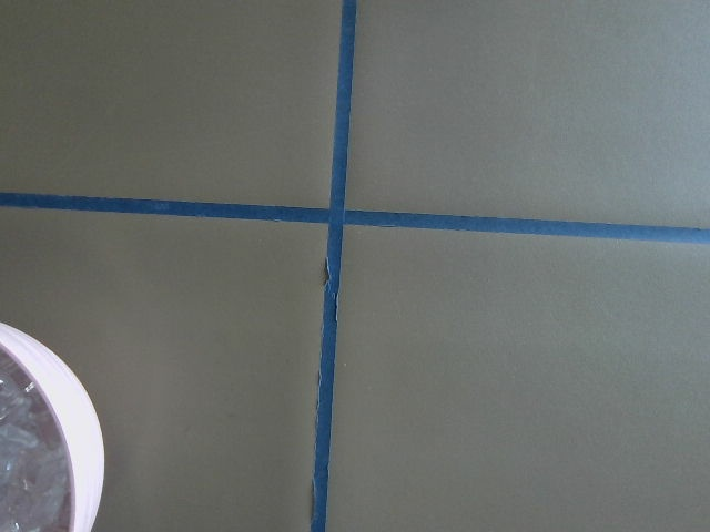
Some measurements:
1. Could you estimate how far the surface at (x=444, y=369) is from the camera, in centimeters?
35.0 cm
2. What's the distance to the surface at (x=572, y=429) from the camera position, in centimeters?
34.8 cm
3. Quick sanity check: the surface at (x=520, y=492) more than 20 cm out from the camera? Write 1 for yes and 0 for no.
1
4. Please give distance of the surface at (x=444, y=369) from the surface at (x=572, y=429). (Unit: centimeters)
9.6 cm
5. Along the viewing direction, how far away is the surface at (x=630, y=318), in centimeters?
35.0 cm
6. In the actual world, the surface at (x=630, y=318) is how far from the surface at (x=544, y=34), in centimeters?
20.6 cm
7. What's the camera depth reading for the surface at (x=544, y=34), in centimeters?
35.8 cm
